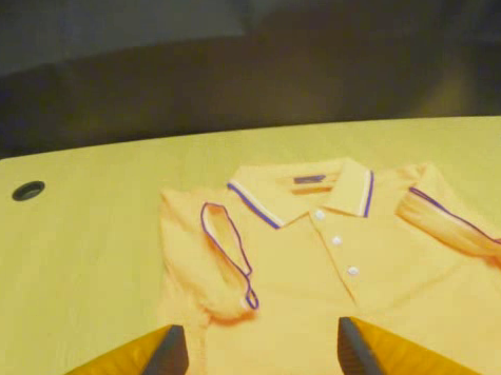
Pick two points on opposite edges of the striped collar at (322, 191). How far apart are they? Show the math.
Actual size: about 15.8 cm
Edge pixels: (243, 199), (373, 187)
Size in pixels = sqrt((373 - 243)^2 + (199 - 187)^2) = 131 px
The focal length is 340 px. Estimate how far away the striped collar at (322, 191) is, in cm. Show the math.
Distance = focal length * actual size / size in pixels = 340 * 15.8 / 131 = 41.0 cm
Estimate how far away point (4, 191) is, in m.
0.430
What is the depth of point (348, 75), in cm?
56.2
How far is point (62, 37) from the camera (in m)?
0.459
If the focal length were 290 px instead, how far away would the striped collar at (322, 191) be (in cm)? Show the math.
Distance = focal length * actual size / size in pixels = 290 * 15.8 / 131 = 35.0 cm
